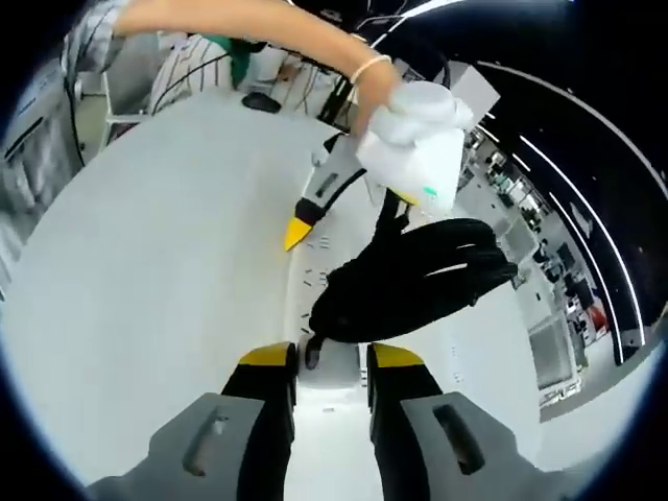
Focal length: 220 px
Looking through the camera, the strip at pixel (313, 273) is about twenty-two centimetres away.
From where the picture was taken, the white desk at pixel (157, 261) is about sixteen centimetres away.
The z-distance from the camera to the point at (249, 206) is twenty-six centimetres.
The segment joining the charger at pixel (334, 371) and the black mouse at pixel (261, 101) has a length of fifty-six centimetres.
